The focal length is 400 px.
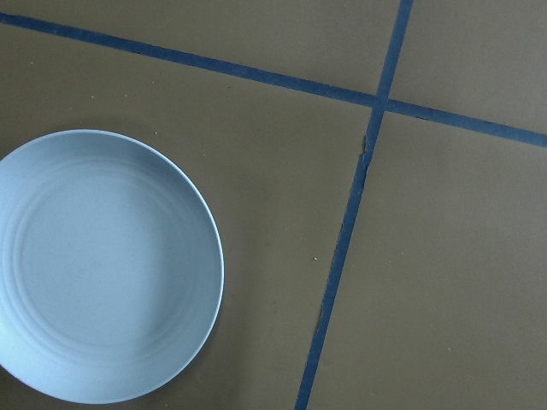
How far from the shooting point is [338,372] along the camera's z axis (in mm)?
345

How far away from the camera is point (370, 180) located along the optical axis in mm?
334

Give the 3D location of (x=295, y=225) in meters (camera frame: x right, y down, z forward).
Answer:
(0.018, 0.018, 0.340)

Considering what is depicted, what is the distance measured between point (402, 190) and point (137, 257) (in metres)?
0.236

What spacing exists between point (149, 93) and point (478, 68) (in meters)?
0.276

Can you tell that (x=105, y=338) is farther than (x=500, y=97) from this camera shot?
Yes

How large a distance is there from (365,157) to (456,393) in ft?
0.714

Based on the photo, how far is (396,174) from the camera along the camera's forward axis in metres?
0.332

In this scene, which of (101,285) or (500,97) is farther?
(101,285)

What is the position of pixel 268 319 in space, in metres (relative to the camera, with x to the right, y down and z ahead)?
(-0.005, 0.101, 0.346)

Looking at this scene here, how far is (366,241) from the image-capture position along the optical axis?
0.337 m

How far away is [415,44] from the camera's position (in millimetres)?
325

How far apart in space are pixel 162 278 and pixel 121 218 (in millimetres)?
63

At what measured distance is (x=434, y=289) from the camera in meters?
0.336

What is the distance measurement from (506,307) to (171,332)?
0.286 metres

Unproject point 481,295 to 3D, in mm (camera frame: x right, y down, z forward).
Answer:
(175, 78, 334)

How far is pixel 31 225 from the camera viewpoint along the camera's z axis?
13.49 inches

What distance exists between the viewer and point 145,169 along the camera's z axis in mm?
335

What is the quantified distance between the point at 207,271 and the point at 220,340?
2.59 inches

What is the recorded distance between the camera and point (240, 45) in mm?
334
